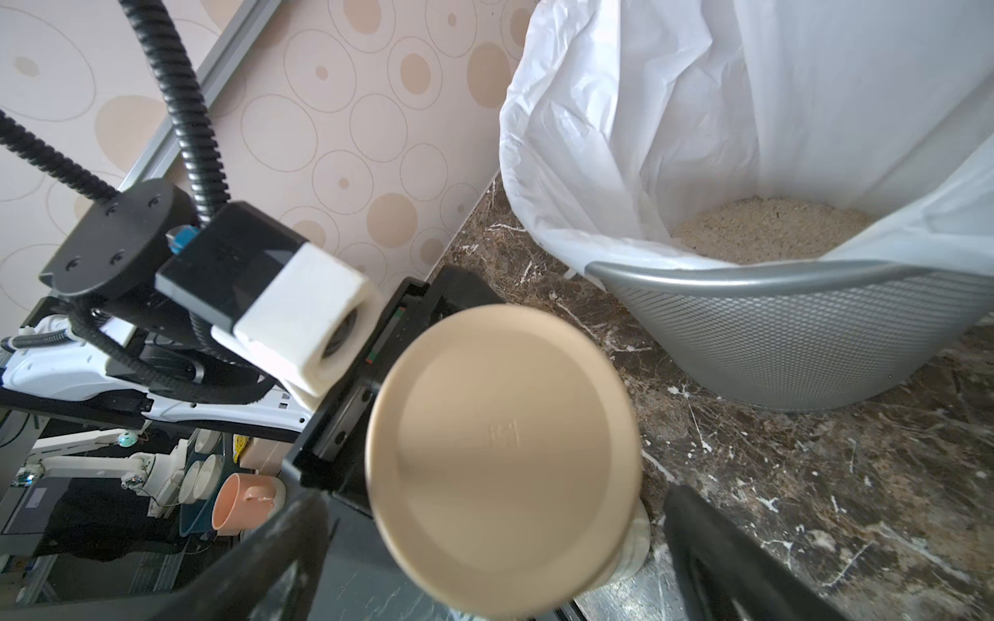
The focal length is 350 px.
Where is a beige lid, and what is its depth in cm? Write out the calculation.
Position in the image: (505, 462)
Opposite edges: (366, 460), (640, 460)
Size in the image = 640 − 366 = 274 px
True size ≈ 7.7 cm
Distance from the camera = focal length × true size / size in the image = 350 × 7.7 / 274 = 9.8 cm
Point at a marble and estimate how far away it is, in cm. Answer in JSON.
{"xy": [857, 488], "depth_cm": 26.3}
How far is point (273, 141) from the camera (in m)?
0.55
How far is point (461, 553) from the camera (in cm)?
9.2
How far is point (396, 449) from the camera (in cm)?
10.0
